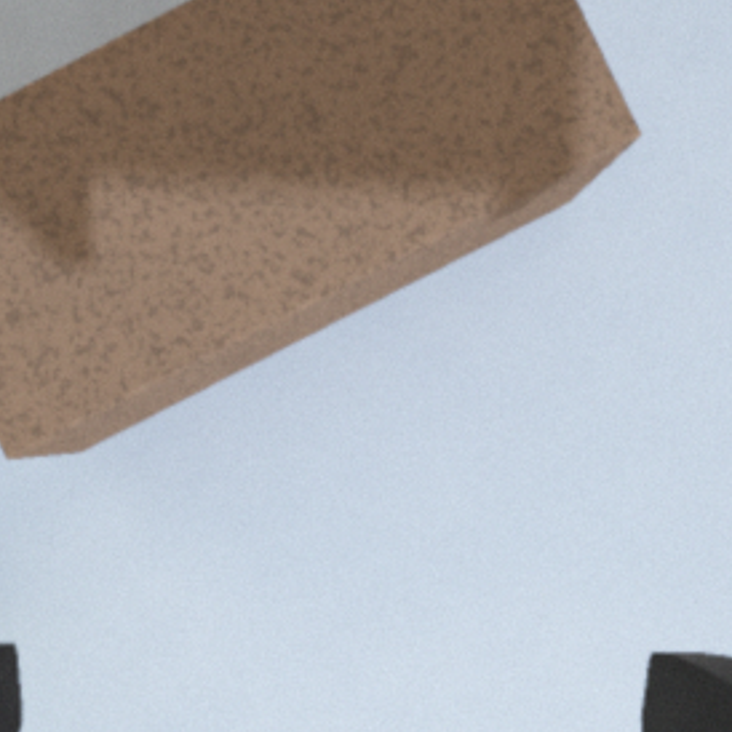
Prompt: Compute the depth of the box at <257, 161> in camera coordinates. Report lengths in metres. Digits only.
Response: 0.204

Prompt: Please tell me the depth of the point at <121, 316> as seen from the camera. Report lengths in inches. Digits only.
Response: 7.9

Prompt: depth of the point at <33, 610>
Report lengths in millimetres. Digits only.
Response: 257

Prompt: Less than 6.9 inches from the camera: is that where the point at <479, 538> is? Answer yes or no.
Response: no

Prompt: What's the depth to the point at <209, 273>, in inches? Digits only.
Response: 8.0

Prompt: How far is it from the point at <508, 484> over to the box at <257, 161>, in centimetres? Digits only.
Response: 11.6

